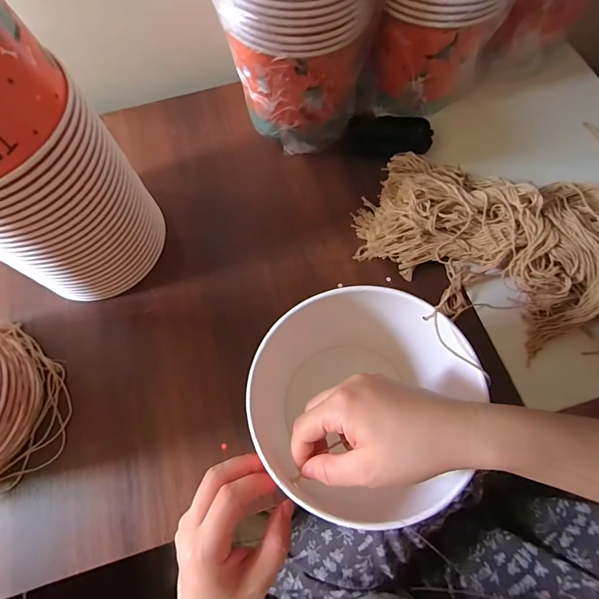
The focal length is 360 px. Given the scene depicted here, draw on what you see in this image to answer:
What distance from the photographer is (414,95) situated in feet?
1.56

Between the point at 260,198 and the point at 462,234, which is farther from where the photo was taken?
the point at 260,198

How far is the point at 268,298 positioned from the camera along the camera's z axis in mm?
422

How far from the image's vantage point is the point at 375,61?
44.8 centimetres

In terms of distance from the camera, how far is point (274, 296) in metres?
0.42

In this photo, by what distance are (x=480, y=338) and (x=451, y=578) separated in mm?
309

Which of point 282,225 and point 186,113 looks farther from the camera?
point 186,113

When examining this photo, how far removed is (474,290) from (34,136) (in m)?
0.44

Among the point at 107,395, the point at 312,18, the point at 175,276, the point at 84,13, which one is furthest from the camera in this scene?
the point at 84,13

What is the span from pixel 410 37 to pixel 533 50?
0.22 meters

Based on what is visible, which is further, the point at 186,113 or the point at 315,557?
the point at 186,113

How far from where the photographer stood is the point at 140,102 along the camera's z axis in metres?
0.59

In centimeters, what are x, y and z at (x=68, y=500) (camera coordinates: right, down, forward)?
(-22.8, 19.8, 35.3)

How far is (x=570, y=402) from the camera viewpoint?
1.241ft

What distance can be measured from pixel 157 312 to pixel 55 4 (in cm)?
42.2

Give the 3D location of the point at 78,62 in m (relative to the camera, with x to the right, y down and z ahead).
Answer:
(-0.315, -0.339, 0.510)

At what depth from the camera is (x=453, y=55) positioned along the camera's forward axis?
1.405 ft

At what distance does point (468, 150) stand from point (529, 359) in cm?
38.4

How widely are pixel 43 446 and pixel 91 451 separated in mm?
50

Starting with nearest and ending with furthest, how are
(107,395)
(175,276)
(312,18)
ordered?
(312,18) → (107,395) → (175,276)

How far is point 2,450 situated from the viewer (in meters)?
0.35

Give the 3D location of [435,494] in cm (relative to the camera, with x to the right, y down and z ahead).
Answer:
(8.8, 12.6, 23.0)

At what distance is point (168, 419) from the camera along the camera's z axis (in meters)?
0.38
